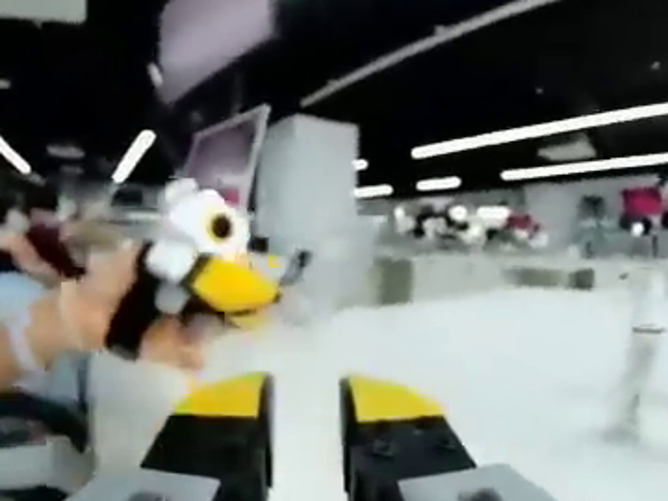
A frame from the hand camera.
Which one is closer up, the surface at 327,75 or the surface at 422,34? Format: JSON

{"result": "surface at 422,34"}

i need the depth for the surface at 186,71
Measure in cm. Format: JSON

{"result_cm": 91}

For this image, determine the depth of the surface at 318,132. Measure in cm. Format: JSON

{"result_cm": 498}

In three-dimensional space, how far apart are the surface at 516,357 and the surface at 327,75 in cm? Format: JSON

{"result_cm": 429}

